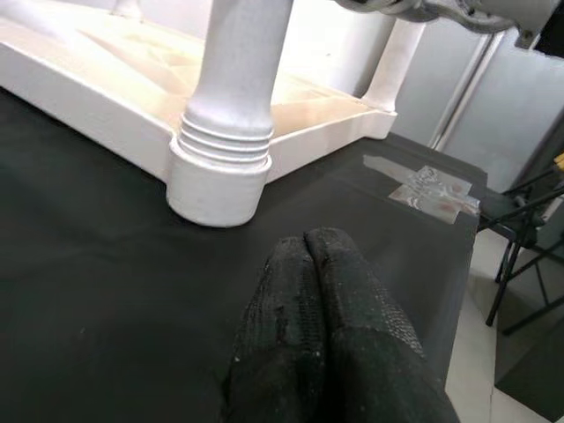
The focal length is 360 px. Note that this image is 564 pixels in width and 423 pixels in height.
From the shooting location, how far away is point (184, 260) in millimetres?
175

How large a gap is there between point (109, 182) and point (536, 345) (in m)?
1.014

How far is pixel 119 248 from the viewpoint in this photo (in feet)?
0.556

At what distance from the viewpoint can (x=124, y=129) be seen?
222 mm

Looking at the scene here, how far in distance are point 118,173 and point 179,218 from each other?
5.8 cm

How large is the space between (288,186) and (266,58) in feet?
0.458

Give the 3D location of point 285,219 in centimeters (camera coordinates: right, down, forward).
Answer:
(0.2, 0.8, 24.0)

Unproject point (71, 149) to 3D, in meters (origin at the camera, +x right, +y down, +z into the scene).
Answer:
(-0.138, -0.038, 0.234)

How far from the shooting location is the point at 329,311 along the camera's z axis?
63 mm

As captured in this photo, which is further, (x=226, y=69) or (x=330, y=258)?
(x=226, y=69)

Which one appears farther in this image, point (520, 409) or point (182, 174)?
point (520, 409)

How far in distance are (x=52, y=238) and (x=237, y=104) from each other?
106 millimetres

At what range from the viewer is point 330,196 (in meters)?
0.305

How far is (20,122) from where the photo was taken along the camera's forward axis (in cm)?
24.5

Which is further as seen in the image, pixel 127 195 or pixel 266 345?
pixel 127 195

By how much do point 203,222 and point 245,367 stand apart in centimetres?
14.4

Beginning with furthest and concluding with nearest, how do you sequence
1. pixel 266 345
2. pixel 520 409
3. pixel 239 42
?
pixel 520 409 → pixel 239 42 → pixel 266 345

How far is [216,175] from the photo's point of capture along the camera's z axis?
0.604 feet

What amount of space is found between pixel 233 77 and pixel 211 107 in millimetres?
18

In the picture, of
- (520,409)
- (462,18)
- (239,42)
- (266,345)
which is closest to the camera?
(266,345)

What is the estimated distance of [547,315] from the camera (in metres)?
0.900

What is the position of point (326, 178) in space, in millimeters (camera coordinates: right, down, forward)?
(41, -28, 339)

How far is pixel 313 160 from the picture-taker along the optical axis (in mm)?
355
